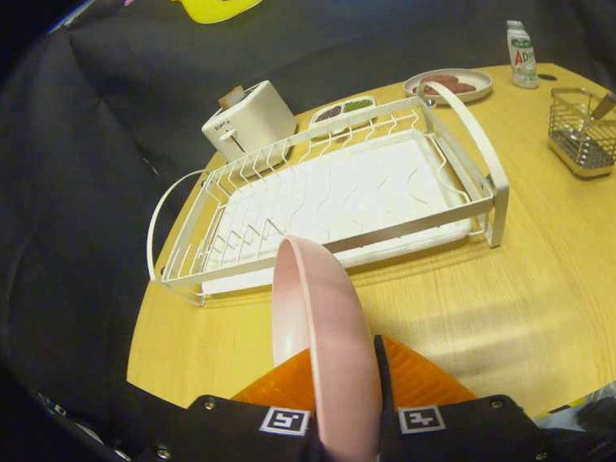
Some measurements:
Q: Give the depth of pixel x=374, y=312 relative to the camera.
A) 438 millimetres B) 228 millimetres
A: B
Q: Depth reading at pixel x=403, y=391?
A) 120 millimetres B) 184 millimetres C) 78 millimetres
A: C
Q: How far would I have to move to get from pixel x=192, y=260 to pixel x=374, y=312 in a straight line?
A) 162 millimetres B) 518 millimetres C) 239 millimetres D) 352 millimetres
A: D
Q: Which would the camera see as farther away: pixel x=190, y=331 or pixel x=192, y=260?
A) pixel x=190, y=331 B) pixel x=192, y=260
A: B
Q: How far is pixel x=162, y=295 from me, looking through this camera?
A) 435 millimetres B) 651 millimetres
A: A
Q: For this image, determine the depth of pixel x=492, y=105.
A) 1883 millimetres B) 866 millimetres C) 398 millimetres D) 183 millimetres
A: C
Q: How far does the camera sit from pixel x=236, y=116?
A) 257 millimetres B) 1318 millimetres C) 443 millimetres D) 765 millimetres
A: C
